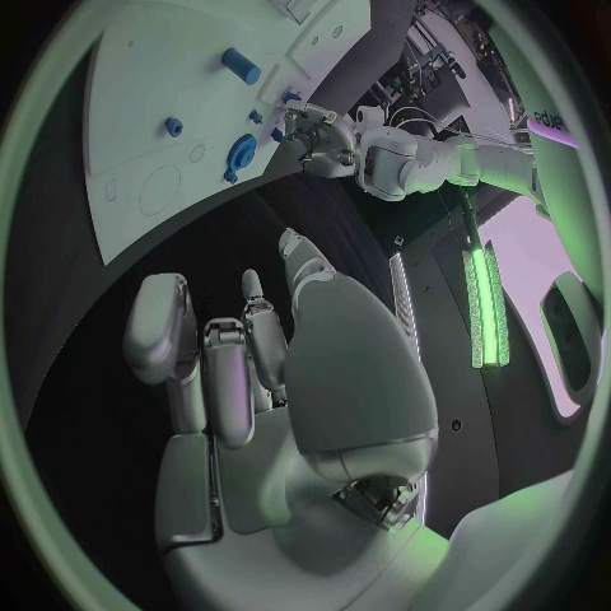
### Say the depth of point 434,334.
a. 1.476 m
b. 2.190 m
a. 1.476 m

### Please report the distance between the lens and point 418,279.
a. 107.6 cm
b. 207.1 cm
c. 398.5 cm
b. 207.1 cm

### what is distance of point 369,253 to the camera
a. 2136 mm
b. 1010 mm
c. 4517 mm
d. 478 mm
a. 2136 mm

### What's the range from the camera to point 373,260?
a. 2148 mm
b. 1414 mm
a. 2148 mm

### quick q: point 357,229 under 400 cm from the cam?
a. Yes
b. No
a. Yes

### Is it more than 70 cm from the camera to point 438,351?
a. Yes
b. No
a. Yes

